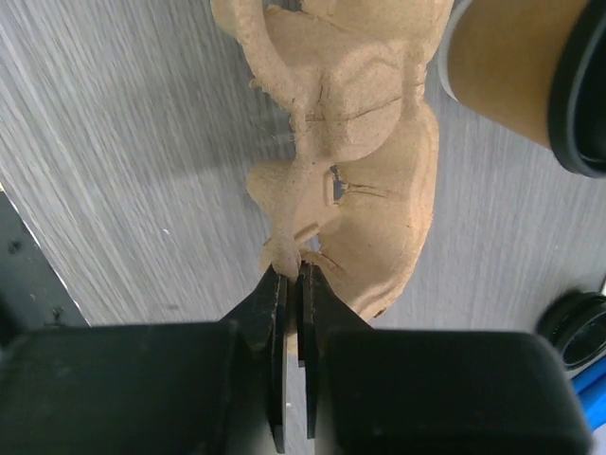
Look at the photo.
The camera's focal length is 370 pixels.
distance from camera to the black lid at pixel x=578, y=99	0.129 m.
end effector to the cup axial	0.064 m.
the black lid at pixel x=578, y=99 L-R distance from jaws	0.099 m right.
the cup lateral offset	0.091 m right.
